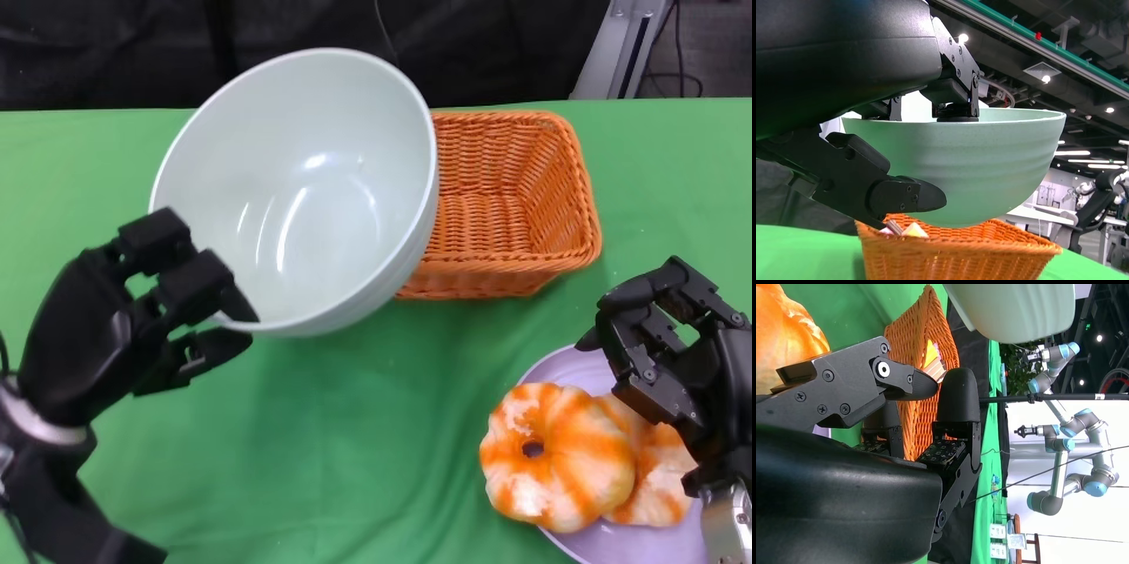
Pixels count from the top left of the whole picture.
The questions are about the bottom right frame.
Measure the straight-line distance from the basket located at (x=920, y=354) to pixel (x=1071, y=480). (in metres) Leave out the unit.
=> 1.662
Is the separation between the basket located at (x=920, y=354) and the camera under 0.13 m?
=> No
So is pixel (x=1099, y=465) further from the camera than 2 m, would you say?
=> No
How far is pixel (x=907, y=386) located from pixel (x=1121, y=479), in metres? Leave out the unit.
=> 2.184
How far does the camera sit from pixel (x=1121, y=479), in metres? Leave out the unit.
=> 1.736
